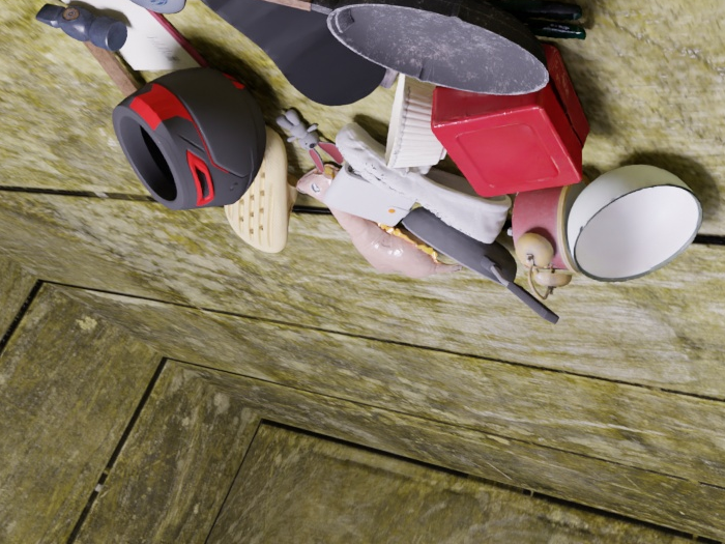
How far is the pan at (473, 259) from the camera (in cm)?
124.5
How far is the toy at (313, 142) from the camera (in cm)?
130.4
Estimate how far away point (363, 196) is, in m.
1.308
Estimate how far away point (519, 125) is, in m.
0.940
